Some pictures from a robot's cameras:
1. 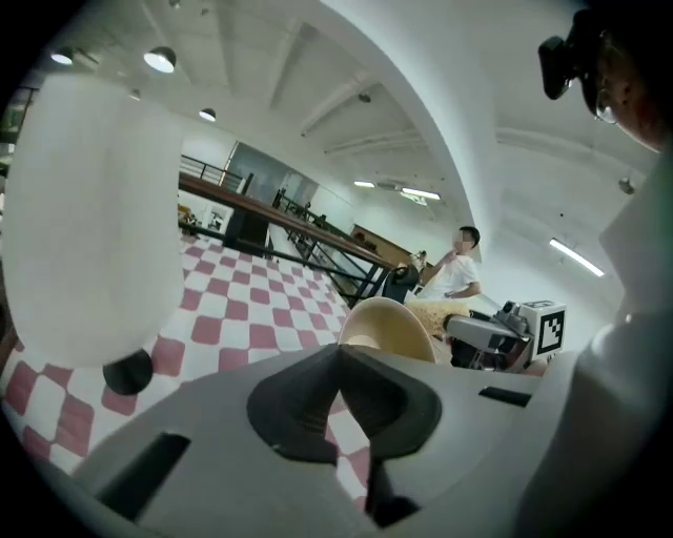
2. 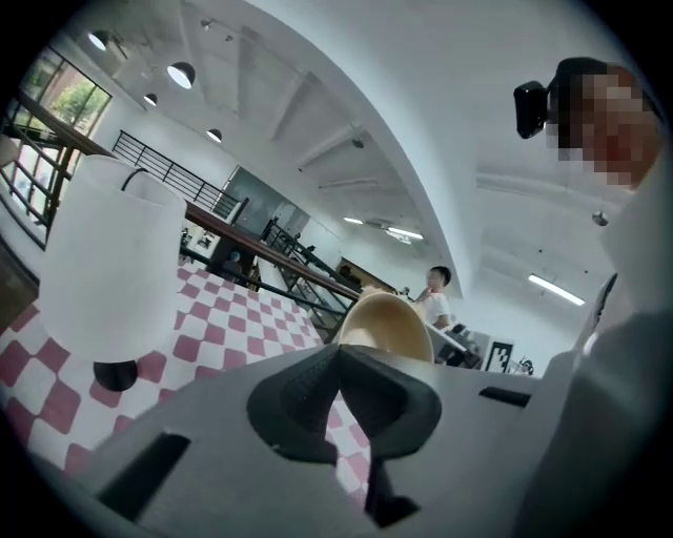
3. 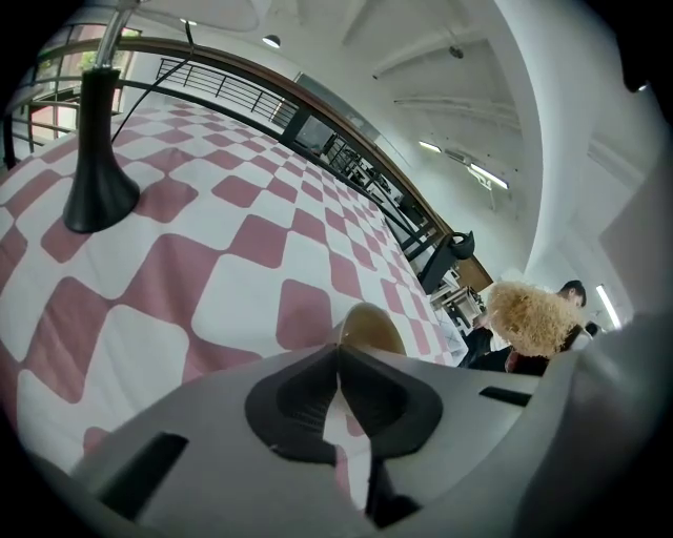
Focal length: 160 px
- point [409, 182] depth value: 0.80 m
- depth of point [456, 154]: 3.22 m
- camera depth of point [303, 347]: 0.15 m
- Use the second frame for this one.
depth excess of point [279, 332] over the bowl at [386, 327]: 0.49 m
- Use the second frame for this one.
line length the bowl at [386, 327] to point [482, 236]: 4.05 m
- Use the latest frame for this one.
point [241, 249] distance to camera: 0.16 m
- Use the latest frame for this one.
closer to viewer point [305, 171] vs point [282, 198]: point [282, 198]
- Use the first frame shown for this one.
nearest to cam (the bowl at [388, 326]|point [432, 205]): the bowl at [388, 326]
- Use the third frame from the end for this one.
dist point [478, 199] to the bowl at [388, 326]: 2.70 m
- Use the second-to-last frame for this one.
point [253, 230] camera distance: 5.48 m
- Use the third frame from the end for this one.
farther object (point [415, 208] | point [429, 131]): point [415, 208]
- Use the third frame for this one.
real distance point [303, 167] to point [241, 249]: 0.44 m
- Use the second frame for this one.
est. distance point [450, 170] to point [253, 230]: 5.98 m
